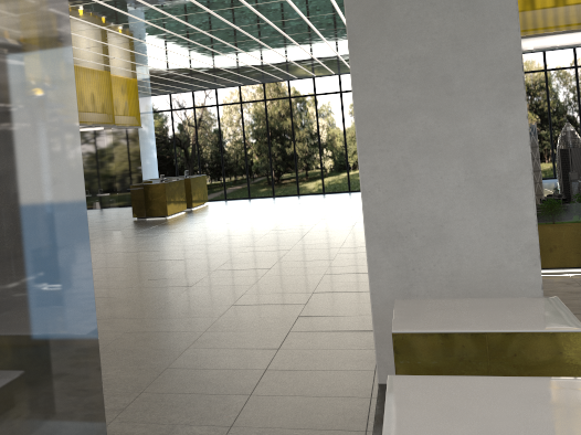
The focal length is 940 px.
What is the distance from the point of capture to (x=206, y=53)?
3193cm

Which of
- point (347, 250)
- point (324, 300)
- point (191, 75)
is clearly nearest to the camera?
point (324, 300)

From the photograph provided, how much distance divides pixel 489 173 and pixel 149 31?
15386 millimetres

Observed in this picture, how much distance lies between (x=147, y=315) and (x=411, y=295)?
20.3 feet

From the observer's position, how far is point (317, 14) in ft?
83.8

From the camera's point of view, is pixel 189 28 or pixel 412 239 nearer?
pixel 412 239

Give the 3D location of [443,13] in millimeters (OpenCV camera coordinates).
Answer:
(1501, -2122, 10729)

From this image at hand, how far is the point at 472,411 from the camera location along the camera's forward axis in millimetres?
5655

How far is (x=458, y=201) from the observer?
10876mm

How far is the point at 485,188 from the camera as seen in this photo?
35.5ft

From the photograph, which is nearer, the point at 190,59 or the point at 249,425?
the point at 249,425

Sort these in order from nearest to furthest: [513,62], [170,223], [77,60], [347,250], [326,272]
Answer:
[513,62] → [326,272] → [347,250] → [77,60] → [170,223]

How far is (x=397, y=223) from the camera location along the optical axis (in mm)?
10958

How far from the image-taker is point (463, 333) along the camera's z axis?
7902 millimetres

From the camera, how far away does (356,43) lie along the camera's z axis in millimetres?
10842

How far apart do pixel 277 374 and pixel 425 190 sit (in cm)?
269

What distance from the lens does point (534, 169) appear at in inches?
829

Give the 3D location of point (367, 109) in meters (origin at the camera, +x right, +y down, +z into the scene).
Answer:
(0.77, -1.16, 10.89)

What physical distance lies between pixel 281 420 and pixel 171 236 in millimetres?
21651

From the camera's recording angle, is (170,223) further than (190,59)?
Yes

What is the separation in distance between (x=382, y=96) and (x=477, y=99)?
90cm

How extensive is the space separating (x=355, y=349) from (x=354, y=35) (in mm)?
4171

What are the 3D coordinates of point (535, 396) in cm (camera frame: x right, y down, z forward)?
(125, 98, 595)
